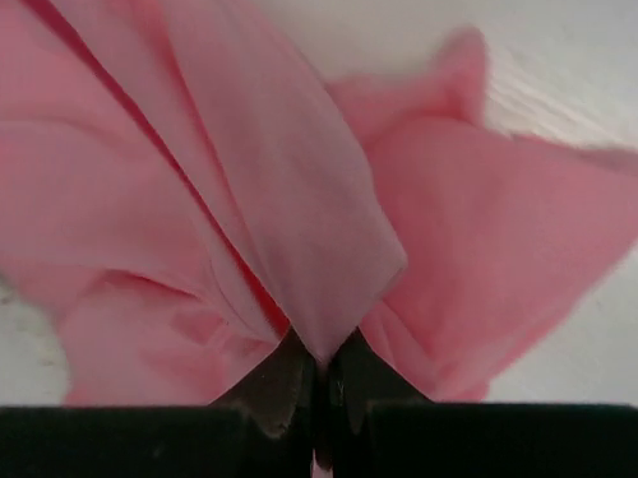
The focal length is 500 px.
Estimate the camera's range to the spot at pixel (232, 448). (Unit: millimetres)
33 millimetres
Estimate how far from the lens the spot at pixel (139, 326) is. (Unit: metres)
0.242 metres
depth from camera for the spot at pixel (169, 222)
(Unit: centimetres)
22.6 centimetres
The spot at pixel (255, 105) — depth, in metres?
0.193 metres
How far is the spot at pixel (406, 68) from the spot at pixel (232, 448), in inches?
8.4 inches
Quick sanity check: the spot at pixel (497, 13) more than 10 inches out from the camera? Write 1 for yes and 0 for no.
0
